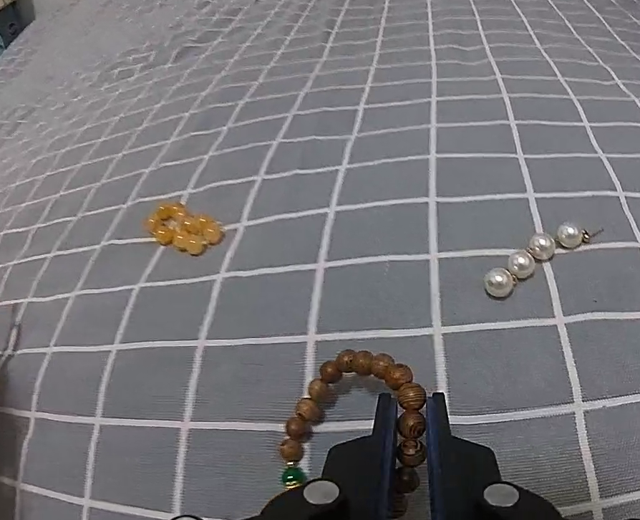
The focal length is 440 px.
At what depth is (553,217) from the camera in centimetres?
18.7

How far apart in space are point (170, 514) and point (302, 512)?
4.22 inches

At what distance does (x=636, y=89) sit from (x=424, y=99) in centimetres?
17.0

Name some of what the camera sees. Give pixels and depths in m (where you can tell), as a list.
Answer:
- grey checked bedspread (475, 119): 0.257 m
- brown wooden bead bracelet (364, 367)

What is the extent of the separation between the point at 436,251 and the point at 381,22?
0.343 meters

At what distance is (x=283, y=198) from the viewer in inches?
9.40

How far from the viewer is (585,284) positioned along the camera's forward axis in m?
0.159

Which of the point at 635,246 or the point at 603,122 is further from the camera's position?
the point at 603,122

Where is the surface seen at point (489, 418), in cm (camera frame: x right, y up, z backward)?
(5.7, -5.5, -13.7)

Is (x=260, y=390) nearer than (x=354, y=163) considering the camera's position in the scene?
Yes

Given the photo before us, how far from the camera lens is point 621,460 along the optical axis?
11.2 cm

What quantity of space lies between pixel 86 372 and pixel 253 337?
92 millimetres

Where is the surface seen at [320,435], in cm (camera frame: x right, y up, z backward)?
(-0.2, -6.1, -14.7)

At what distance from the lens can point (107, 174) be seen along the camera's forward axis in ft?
1.042

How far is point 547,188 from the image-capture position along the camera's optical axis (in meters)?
0.201

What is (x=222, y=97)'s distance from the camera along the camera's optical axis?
359mm

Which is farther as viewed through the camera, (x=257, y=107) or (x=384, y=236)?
(x=257, y=107)

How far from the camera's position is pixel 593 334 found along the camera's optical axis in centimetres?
14.5
